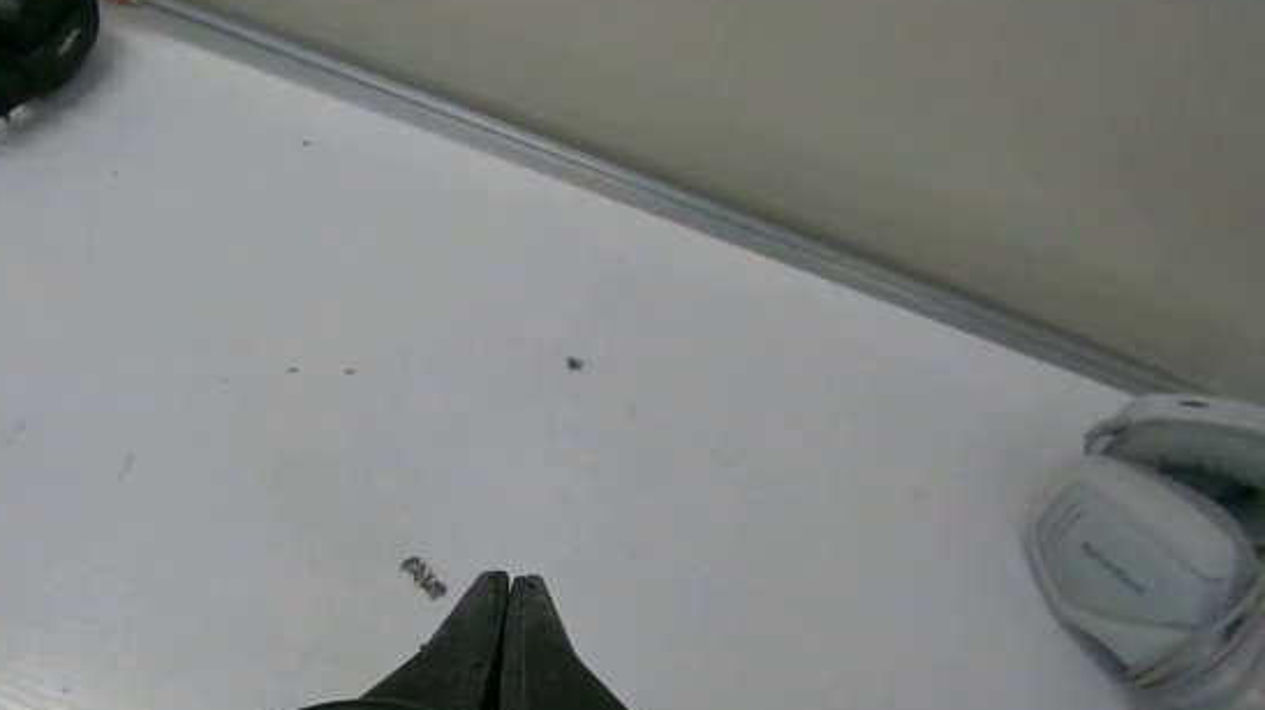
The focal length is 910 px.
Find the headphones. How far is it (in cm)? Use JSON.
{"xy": [1143, 537], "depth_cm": 46.4}
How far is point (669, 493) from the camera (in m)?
0.53
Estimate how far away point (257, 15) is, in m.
0.69
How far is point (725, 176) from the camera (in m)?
0.65
